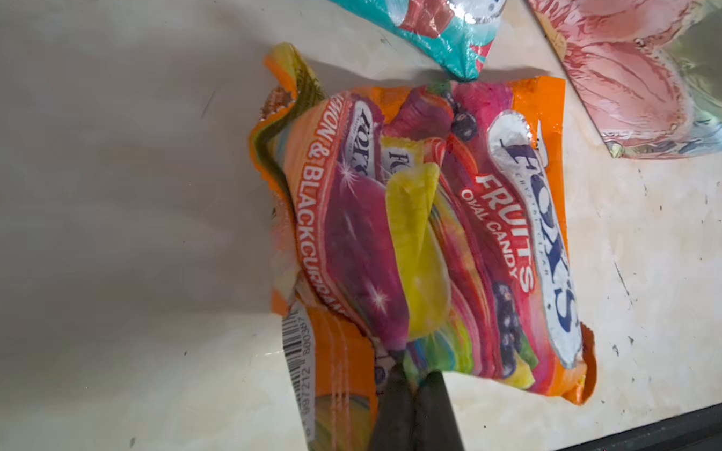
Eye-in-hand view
the spot at pixel (659, 314) minus the spot at pixel (275, 378) depth = 63 mm.
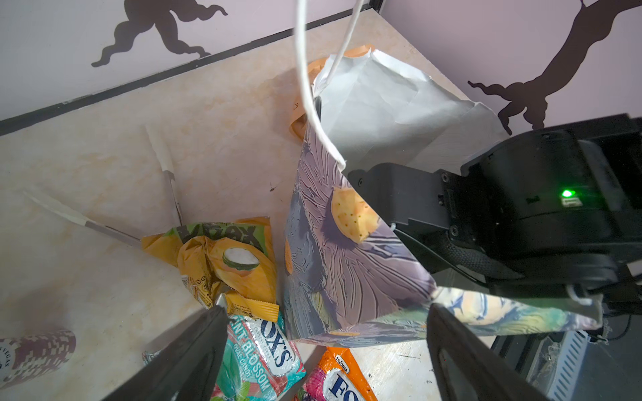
the spot at pixel (60, 321) minus the spot at pixel (331, 298) depth = 125 mm.
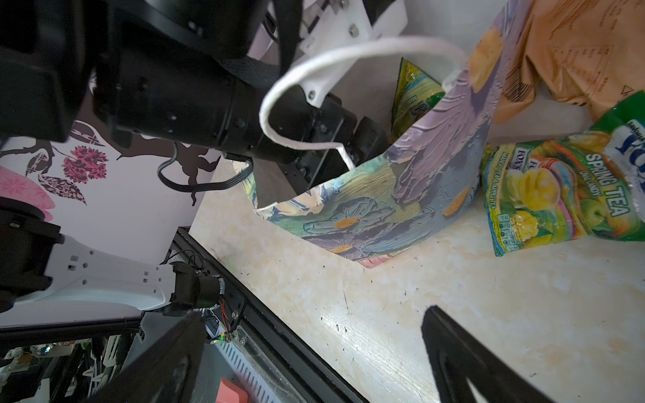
the spot at pixel (161, 274) minus the spot at pixel (565, 96) depth = 117 mm.
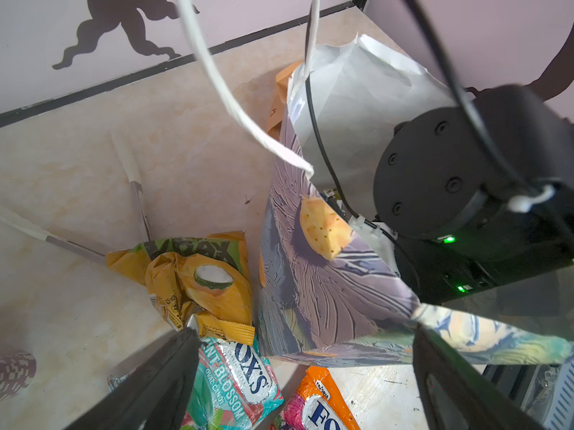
the spot at pixel (239, 75) minus the spot at pixel (424, 191) depth = 374 mm.
